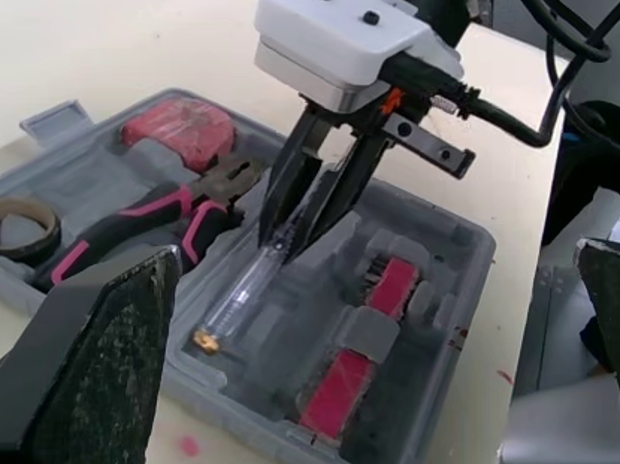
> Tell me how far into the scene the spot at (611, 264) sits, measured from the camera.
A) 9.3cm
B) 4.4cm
A
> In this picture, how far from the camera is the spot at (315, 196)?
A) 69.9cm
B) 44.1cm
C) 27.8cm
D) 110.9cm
C
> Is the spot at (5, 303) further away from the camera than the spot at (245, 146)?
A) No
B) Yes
A
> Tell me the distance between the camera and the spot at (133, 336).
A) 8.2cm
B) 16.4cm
A
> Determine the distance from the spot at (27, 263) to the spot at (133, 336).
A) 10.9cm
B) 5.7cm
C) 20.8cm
C
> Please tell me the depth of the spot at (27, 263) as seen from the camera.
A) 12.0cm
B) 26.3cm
B
